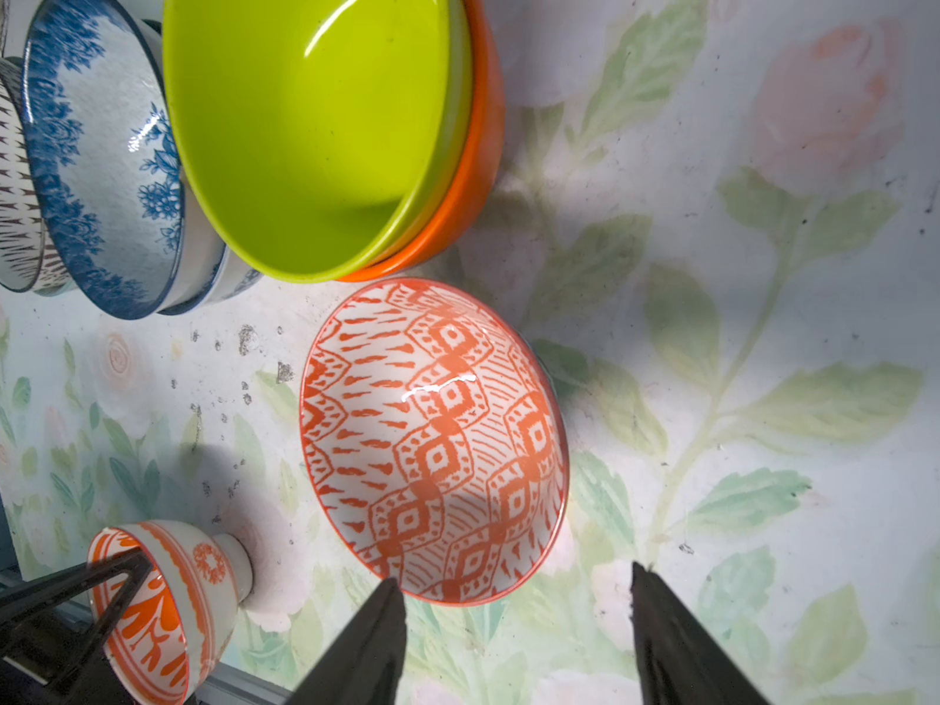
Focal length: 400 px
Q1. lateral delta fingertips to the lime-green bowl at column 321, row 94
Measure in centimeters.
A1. left: 7.3 cm

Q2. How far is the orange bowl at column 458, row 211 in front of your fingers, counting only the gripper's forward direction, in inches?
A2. about 2.9 in

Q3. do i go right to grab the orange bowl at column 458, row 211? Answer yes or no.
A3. no

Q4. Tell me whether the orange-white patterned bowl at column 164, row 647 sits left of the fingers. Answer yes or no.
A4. yes

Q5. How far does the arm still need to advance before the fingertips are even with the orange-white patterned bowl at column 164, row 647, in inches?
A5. about 4.1 in

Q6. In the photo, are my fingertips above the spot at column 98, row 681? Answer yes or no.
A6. yes

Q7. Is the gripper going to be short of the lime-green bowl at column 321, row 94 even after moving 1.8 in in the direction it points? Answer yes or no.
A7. yes

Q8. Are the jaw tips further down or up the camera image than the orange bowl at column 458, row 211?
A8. down

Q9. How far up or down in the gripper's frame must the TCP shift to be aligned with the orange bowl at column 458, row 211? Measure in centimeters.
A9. up: 7.2 cm

